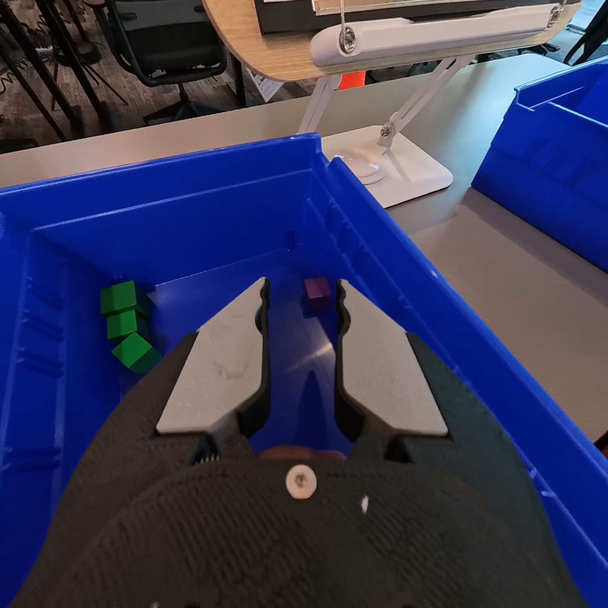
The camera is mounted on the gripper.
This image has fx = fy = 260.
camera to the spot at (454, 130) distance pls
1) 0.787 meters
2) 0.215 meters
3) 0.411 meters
3
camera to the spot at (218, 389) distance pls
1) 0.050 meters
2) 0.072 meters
2
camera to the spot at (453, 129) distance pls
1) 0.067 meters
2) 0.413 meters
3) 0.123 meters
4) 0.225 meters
2
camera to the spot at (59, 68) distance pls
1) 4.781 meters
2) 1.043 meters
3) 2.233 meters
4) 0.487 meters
3
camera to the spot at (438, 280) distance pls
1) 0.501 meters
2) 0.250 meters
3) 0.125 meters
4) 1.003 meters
3
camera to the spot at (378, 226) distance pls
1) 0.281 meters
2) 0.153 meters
2
